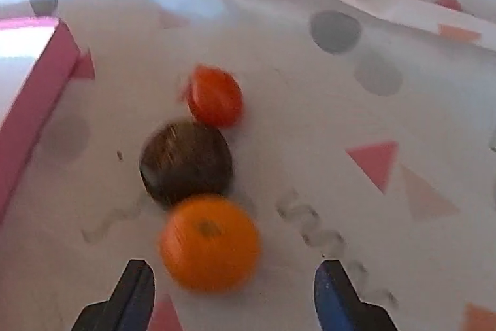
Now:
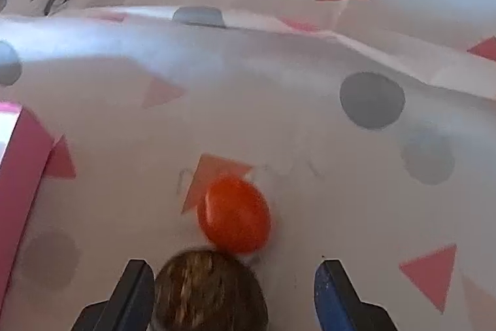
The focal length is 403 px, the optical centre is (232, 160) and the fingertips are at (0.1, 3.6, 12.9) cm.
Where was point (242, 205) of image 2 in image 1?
[222, 90]
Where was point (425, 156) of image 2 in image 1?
[377, 74]
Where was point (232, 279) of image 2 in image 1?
[208, 138]
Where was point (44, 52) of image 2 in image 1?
out of view
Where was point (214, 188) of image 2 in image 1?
[200, 76]
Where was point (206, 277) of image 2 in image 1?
[188, 134]
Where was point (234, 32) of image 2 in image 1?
out of view
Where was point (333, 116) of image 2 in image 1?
[303, 42]
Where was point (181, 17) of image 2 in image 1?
out of view
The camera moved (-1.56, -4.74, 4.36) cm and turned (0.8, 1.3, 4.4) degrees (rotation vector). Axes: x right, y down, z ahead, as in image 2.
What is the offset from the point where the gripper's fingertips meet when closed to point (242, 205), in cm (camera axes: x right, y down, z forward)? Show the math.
In image 1: (222, 90)
Lens distortion: small
Without the rotation = (222, 90) rotated by (-0.8, -1.3, -4.4) degrees = (208, 97)
Parallax in y = 97 − 205 = -108 px
Pixels from centre = 97 − 160 = -63 px
Depth = (focal length × move down − pixels from centre × move ahead) / parallax = (403 × (-4.74) − (-63) × 4.36) / (-108) = (-1910.22 − (-274.68)) / (-108) = -1635.54 / (-108) = 15.1 cm
Right of the camera = (x − centre x) × depth / focal length = (242 − 232) × 15.1 / 403 = 0.4 cm
Down from the camera = (y − centre y) × depth / focal length = (205 − 160) × 15.1 / 403 = 1.7 cm
Offset = (right, down, depth) − fingertips = (0.4, 1.7, 15.1) − (0.1, 3.6, 12.9) = (0.3, -1.9, 2.2) cm
Between the fingers? no
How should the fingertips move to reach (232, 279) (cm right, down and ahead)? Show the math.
In image 1: (208, 138)
Lens distortion: small
Without the rotation = (208, 138) rotated by (-0.8, -1.3, -4.4) degrees = (197, 146)
Parallax in y = 146 − 279 = -133 px
Pixels from centre = 146 − 160 = -14 px
Depth = (focal length × move down − pixels from centre × move ahead) / parallax = (403 × (-4.74) − (-14) × 4.36) / (-133) = (-1910.22 − (-61.04)) / (-133) = -1849.18 / (-133) = 13.9 cm
Right of the camera = (x − centre x) × depth / focal length = (232 − 232) × 13.9 / 403 = 0.0 cm
Down from the camera = (y − centre y) × depth / focal length = (279 − 160) × 13.9 / 403 = 4.1 cm
Offset = (right, down, depth) − fingertips = (0.0, 4.1, 13.9) − (0.1, 3.6, 12.9) = (-0.1, 0.5, 1.0) cm
Between the fingers? maybe
